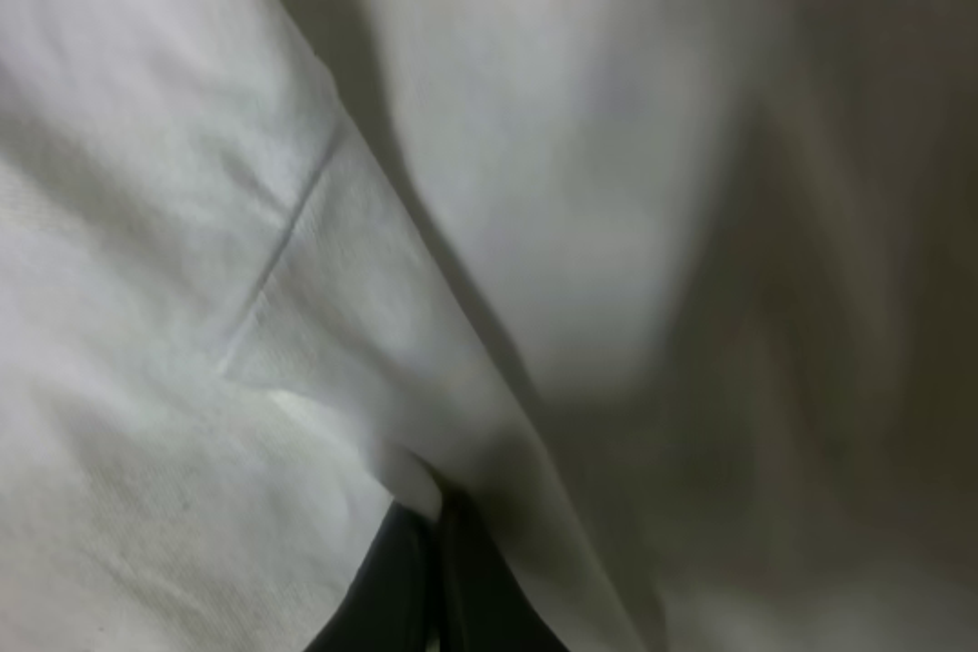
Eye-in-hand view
Q: What's the straight-line gap from fingertip to the white T-shirt @ x=89, y=327 (centimeters)? Format: JSON
A: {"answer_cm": 6.1}
